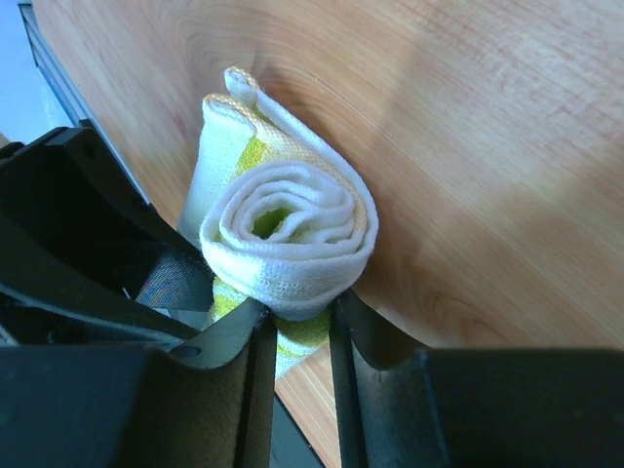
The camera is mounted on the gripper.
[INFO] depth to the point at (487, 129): 8.5 centimetres
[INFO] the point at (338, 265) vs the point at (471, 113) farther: The point at (338, 265)
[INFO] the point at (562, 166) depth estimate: 7.6 centimetres
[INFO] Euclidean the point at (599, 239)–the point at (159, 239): 16.2 centimetres
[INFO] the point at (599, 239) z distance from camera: 7.5 centimetres
